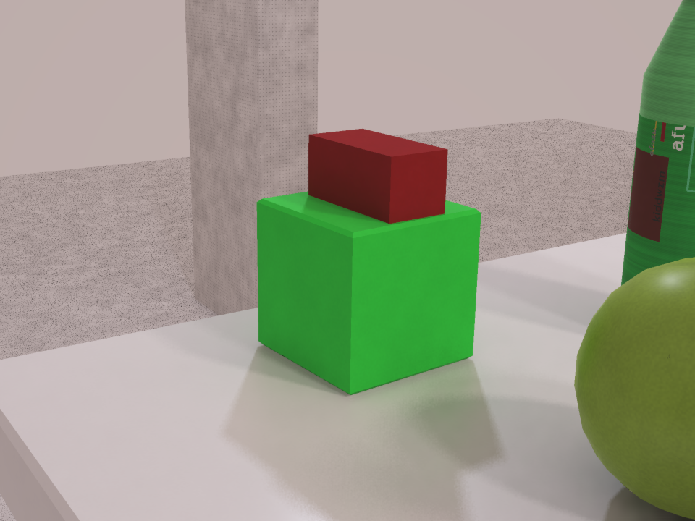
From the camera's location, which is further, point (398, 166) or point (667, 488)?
point (398, 166)

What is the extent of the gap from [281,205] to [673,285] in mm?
130

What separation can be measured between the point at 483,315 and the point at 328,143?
9.6 cm

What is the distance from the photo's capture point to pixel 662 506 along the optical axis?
21.9 cm

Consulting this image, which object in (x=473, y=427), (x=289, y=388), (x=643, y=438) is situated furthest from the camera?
(x=289, y=388)

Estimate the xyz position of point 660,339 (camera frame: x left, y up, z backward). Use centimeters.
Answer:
(-6.7, -1.7, -20.6)

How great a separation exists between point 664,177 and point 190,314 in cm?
262.7

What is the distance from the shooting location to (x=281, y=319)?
1.021 feet

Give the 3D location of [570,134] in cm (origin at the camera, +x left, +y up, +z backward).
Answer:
(-136.6, 77.3, -593.5)

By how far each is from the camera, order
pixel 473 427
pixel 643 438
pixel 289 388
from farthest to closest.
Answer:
pixel 289 388 > pixel 473 427 > pixel 643 438

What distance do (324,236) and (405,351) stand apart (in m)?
0.044

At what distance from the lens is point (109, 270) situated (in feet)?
10.678

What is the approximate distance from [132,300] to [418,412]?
109.44 inches

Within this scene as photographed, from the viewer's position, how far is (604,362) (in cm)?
21.6

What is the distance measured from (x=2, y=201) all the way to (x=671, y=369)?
13.848 ft

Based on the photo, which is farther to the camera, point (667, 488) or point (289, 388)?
point (289, 388)

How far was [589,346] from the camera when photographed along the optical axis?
0.737 ft

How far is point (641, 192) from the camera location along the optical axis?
31.9cm

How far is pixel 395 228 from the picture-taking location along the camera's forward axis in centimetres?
28.2

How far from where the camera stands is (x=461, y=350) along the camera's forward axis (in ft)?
1.025

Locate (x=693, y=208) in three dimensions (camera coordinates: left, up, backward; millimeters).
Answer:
(-109, 17, -306)

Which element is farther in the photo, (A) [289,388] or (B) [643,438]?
(A) [289,388]

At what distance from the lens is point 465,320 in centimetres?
31.0
